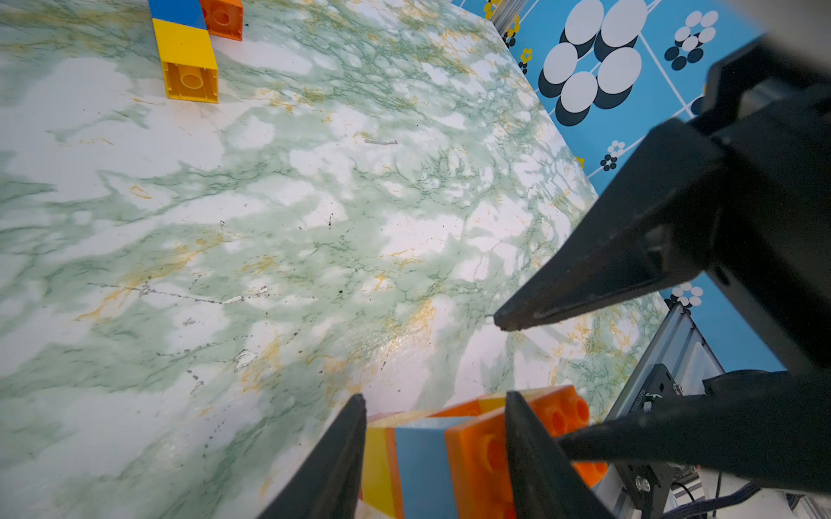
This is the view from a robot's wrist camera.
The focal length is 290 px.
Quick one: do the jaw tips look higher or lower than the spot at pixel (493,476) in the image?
higher

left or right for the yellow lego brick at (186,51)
left

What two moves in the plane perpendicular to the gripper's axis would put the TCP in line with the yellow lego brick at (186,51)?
17.5 cm to the left, 11.0 cm up

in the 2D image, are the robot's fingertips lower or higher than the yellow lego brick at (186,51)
lower

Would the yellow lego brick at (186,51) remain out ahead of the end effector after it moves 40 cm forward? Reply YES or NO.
NO

